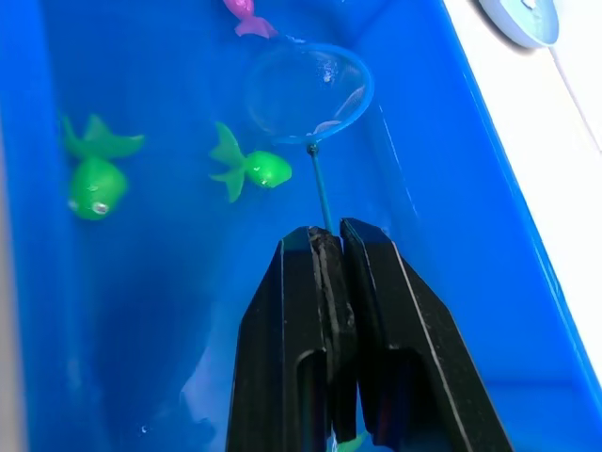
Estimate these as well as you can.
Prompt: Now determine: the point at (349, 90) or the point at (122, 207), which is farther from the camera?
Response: Probably the point at (349, 90).

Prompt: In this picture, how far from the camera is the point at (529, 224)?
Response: Roughly 16 cm from the viewpoint.

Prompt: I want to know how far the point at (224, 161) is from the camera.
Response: It's roughly 17 cm from the lens.

